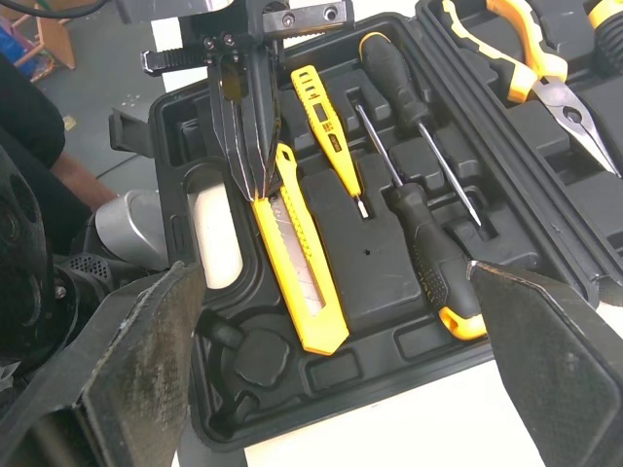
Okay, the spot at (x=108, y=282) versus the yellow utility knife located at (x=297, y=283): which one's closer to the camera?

The yellow utility knife located at (x=297, y=283).

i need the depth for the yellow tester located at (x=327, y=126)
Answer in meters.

0.238 meters.

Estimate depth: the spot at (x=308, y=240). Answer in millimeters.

204 millimeters.

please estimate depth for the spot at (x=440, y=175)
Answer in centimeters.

21.1 centimeters.

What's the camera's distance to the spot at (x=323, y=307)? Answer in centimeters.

19.3 centimeters.

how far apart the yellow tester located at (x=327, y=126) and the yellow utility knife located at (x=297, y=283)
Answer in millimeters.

102 millimeters.

